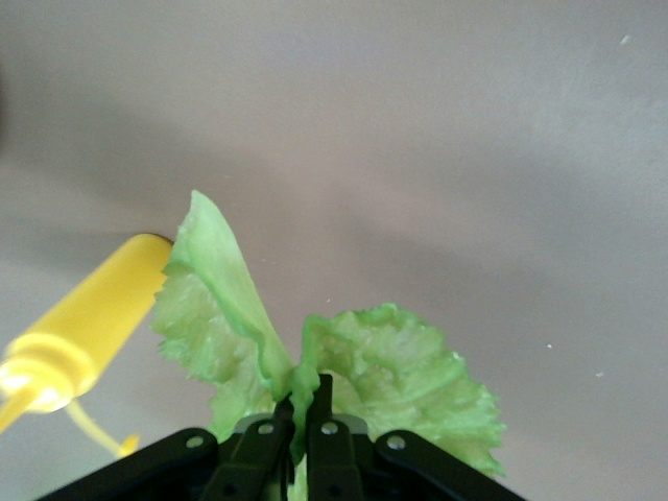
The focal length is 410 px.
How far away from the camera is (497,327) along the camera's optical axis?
35.8cm

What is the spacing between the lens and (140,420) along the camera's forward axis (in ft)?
1.46

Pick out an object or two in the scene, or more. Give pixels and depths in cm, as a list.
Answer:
- ruffled green lettuce leaf (402, 374): 14.7 cm
- yellow squeeze bottle (84, 324): 23.5 cm

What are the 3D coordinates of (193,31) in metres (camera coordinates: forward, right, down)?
(0.259, -0.092, -0.143)

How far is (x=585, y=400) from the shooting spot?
39.6 centimetres

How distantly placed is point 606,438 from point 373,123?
0.41m

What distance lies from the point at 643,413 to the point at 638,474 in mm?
99

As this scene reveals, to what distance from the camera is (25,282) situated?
0.36 meters

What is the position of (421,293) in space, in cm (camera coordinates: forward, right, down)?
(34.4, 7.2, 3.5)

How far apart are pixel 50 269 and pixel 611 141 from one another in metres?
0.46

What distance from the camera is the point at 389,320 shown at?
0.14m

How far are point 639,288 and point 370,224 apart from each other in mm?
233

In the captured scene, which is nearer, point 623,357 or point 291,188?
point 291,188

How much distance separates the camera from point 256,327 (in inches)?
5.61

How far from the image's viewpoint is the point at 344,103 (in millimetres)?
275

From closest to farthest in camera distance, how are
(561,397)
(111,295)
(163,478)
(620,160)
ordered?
(163,478) < (111,295) < (620,160) < (561,397)

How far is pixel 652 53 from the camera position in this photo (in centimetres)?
25.3

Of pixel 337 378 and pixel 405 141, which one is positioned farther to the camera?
pixel 405 141
